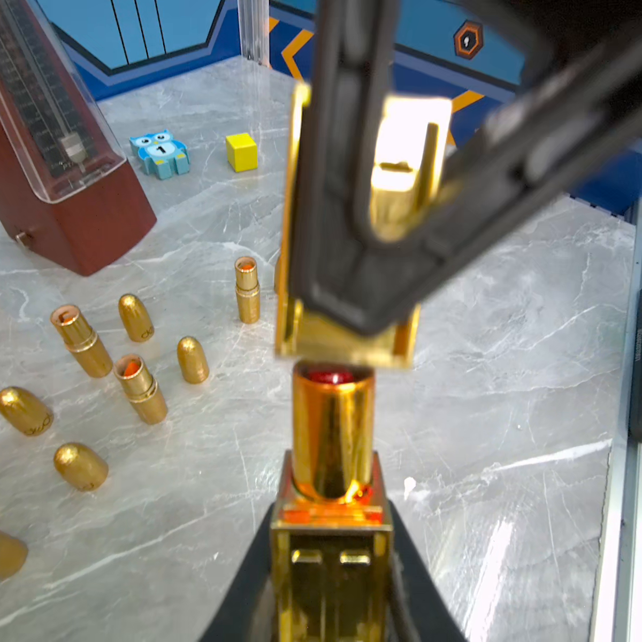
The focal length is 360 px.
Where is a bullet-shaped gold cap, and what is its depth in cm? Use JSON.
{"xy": [135, 317], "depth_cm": 27.1}
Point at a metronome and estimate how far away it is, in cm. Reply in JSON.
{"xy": [56, 177], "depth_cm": 27.7}
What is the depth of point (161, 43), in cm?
59.5
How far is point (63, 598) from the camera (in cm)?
19.0
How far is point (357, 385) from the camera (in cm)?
6.6
